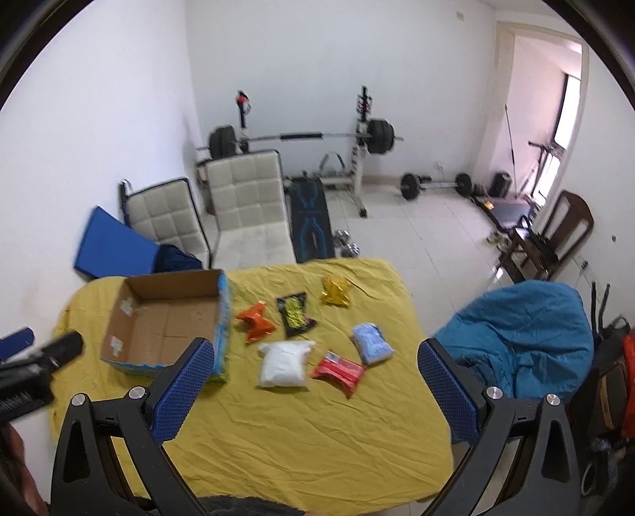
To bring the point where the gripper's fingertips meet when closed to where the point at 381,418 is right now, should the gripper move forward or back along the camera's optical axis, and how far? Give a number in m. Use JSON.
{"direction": "forward", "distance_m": 0.316}

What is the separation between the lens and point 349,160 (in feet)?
7.247

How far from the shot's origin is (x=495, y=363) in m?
0.649

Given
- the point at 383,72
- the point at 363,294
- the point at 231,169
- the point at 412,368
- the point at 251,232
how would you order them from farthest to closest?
the point at 383,72 → the point at 251,232 → the point at 231,169 → the point at 363,294 → the point at 412,368

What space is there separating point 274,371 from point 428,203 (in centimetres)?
241.8

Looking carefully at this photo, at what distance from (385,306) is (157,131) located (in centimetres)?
168.5

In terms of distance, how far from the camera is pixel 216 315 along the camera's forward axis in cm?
61.0

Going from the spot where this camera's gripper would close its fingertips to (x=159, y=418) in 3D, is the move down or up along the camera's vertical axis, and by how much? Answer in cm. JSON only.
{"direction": "down", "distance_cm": 1.8}

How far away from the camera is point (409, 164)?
234.8 centimetres

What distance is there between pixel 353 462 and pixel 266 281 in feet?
1.722

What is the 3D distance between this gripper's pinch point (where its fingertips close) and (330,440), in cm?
43.3

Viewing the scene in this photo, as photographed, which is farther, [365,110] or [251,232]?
[365,110]

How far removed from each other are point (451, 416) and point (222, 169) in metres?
1.306

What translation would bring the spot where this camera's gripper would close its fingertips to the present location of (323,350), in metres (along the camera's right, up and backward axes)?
(0.020, -0.153, -0.432)

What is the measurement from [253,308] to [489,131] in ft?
9.850

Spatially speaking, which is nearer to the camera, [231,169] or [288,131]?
[231,169]

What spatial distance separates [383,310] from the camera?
2.042 feet

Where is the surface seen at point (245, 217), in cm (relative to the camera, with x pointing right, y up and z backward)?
(-38.9, 29.8, -131.9)

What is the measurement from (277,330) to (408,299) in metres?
0.369

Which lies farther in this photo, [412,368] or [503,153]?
[503,153]

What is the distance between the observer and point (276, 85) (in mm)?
1643

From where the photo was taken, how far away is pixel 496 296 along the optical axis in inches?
30.50

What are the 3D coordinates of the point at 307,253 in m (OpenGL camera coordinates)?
(-0.049, 0.115, -1.661)

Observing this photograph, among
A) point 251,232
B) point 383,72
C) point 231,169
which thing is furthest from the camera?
point 383,72

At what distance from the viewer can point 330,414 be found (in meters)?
0.458

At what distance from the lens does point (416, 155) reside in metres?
2.262

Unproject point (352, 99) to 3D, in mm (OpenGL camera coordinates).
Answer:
(340, 1529, -1788)
